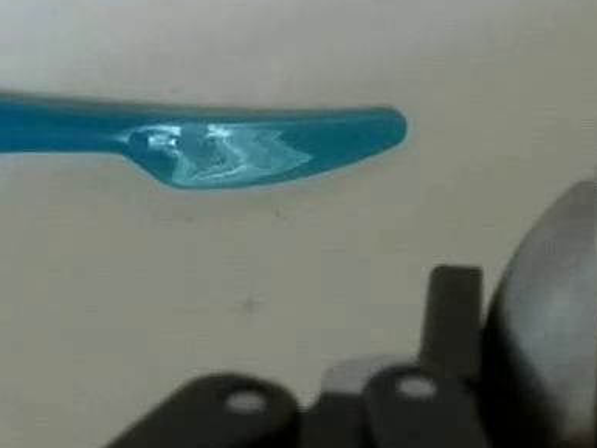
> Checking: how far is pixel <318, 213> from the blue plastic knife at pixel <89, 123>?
Approx. 73 mm.
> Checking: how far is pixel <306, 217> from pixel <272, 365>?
Approx. 51 mm.
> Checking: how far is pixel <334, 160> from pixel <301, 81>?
Approx. 26 mm.
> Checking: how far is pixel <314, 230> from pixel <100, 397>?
Approx. 88 mm.
